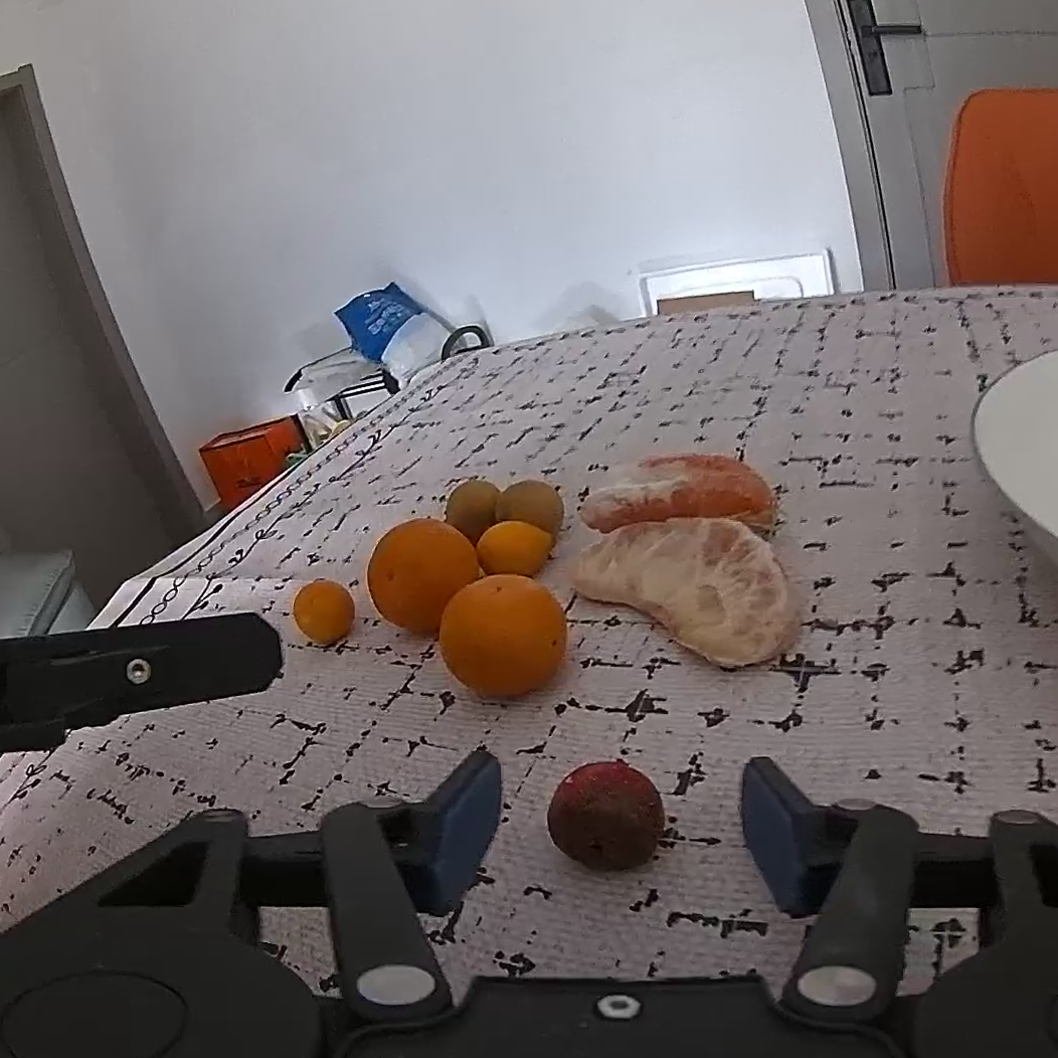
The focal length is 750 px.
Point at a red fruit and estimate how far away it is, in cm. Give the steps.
Pixel: (605, 814)
Endpoints: (548, 816), (665, 816)
Size in pixels = 665 - 548 = 117 px
Physical size ≈ 2.6 cm
Depth = focal length × physical size / size in pixels = 750 × 2.6 / 117 = 16.7 cm
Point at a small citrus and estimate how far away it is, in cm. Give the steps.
Pixel: (505, 632)
Endpoints: (441, 637), (566, 637)
Size in pixels = 566 - 441 = 125 px
Physical size ≈ 3.8 cm
Depth = focal length × physical size / size in pixels = 750 × 3.8 / 125 = 22.8 cm
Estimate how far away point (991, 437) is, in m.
0.216
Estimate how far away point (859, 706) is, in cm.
18.9
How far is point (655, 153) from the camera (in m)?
1.548
